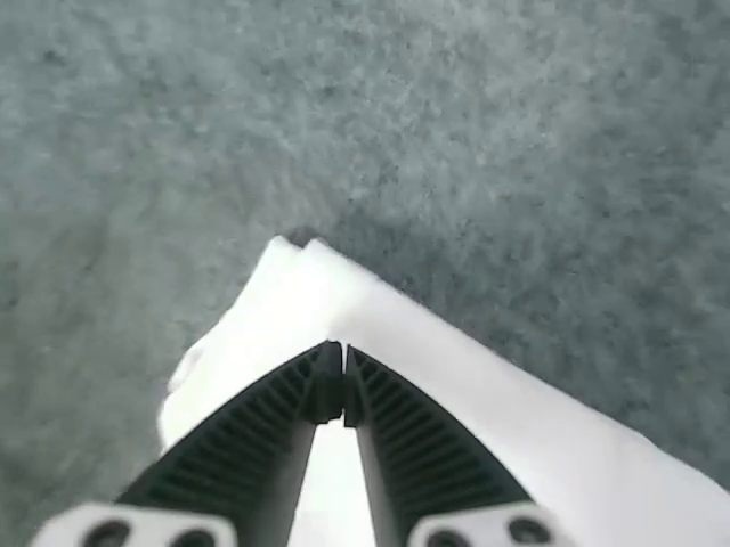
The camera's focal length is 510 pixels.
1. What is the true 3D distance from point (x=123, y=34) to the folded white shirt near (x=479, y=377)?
Looks like 137 mm.
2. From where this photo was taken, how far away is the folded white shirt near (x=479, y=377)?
About 144 mm.
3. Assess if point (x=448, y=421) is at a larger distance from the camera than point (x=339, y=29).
no
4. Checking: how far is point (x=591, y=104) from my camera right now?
Close to 145 mm.
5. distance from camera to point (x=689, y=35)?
That's 142 mm.
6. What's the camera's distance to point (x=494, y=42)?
Maybe 143 mm.
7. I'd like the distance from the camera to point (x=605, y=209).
Looks like 149 mm.
